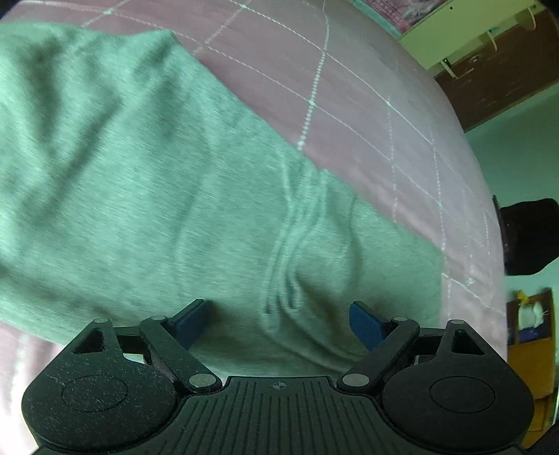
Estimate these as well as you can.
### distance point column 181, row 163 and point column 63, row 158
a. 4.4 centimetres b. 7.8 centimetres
b.

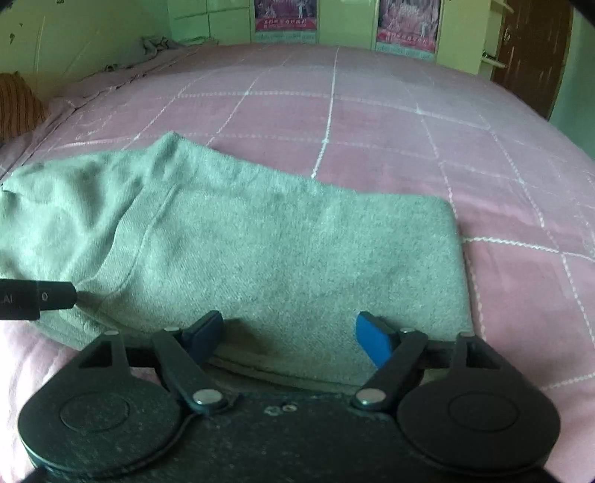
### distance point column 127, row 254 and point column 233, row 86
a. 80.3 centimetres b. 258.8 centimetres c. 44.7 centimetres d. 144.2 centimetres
c.

